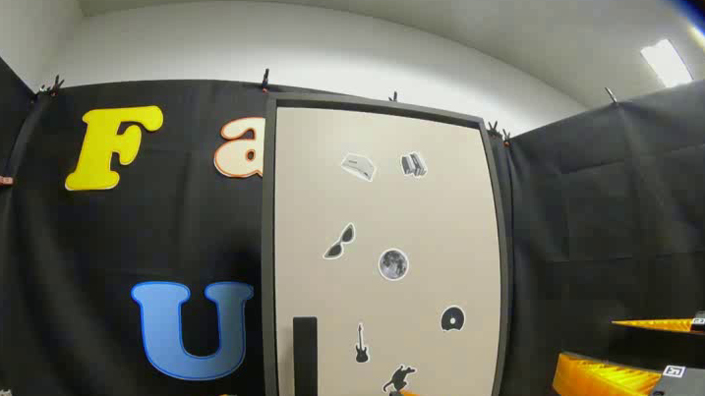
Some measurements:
Input: distance camera the surface at (237, 88)
Output: 39.4in
Input: Is the surface at (291, 19) more remote from the camera than the surface at (302, 123)?
Output: Yep
Input: Now find how far the surface at (283, 67) is from the surface at (428, 270).
Output: 48.6in
Input: how far is it the surface at (302, 123) to the surface at (291, 19)
Output: 57.5in
Input: What depth would a depth sensor at the camera report for the surface at (283, 67)?
Output: 50.8in
Input: How far off is the surface at (400, 44) from whoever took this picture?
Output: 67.7in
Input: Let me know the depth of the surface at (428, 270).
Output: 17.2in
